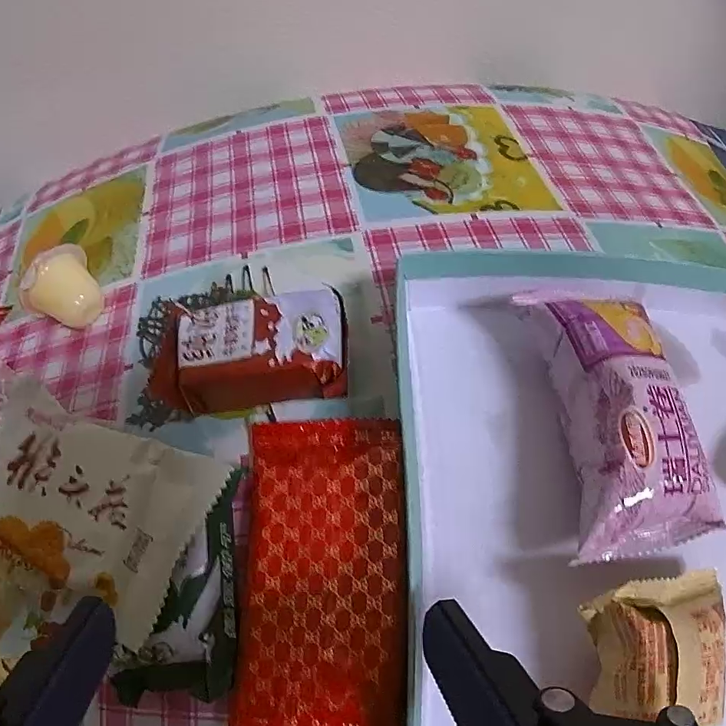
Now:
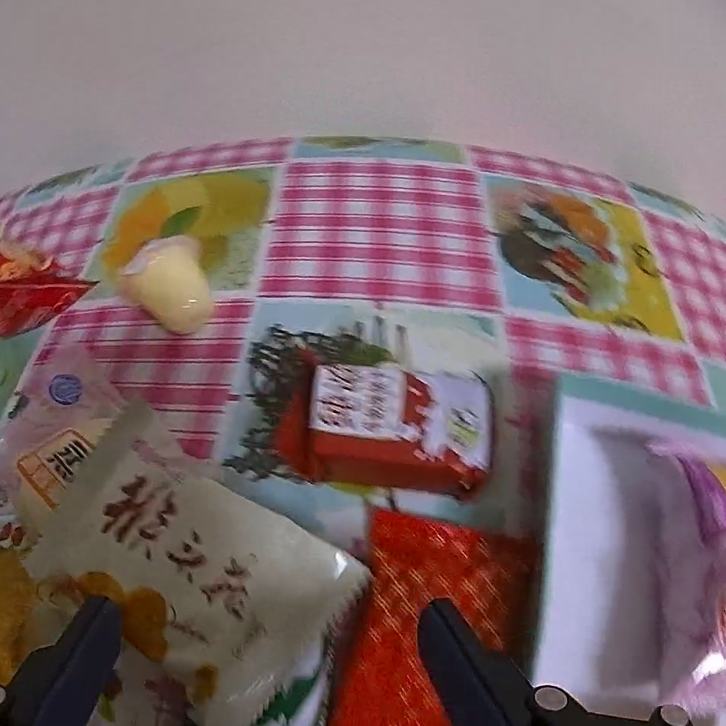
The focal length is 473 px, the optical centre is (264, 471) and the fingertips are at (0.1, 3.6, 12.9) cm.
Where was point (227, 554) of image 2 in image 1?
[105, 478]
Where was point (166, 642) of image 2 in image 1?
[68, 563]
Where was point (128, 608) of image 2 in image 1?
[33, 540]
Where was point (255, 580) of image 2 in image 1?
[130, 494]
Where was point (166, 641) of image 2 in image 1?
[67, 563]
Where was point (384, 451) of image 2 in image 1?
[241, 369]
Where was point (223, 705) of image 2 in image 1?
[127, 613]
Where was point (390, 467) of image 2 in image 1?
[250, 382]
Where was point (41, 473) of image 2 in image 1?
out of view
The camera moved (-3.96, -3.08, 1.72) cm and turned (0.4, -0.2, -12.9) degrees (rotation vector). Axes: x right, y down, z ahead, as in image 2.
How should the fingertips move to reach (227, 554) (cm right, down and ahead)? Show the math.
In image 1: (105, 478)
Lens distortion: small
Without the rotation = (105, 478) rotated by (-0.4, 0.2, 12.9) degrees = (109, 446)
Shift in x = 109 - 227 = -118 px
Pixels from centre = 109 - 264 = -155 px
Depth = (focal length * move right - pixels from centre * move ahead) / shift = (473 * (-3.96) - (-155) * 1.72) / (-118) = (-1873.08 - (-266.6)) / (-118) = -1606.48 / (-118) = 13.6 cm
Right of the camera = (x - centre x) * depth / focal length = (227 - 264) * 13.6 / 473 = -1.1 cm
Down from the camera = (y - centre y) * depth / focal length = (554 - 471) * 13.6 / 473 = 2.4 cm
From the fingertips = (right, down, depth) - fingertips = (-1.1, 2.4, 13.6) - (0.1, 3.6, 12.9) = (-1.2, -1.2, 0.7) cm
Between the fingers? maybe
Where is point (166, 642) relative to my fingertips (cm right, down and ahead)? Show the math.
In image 1: (68, 563)
Lens distortion: large, but it mostly cancels out here
Without the rotation = (68, 563) rotated by (-0.4, 0.2, 12.9) degrees = (54, 520)
Shift in y = 520 - 642 = -122 px
Pixels from centre = 520 - 471 = 49 px
Depth = (focal length * move down - pixels from centre * move ahead) / shift = (473 * (-3.08) - 49 * 1.72) / (-122) = (-1456.84 - 84.28) / (-122) = -1541.12 / (-122) = 12.6 cm
Right of the camera: about -2.8 cm
Down from the camera: about 4.8 cm
From the fingertips = (right, down, depth) - fingertips = (-2.8, 4.8, 12.6) - (0.1, 3.6, 12.9) = (-2.9, 1.2, -0.3) cm
Between the fingers? maybe
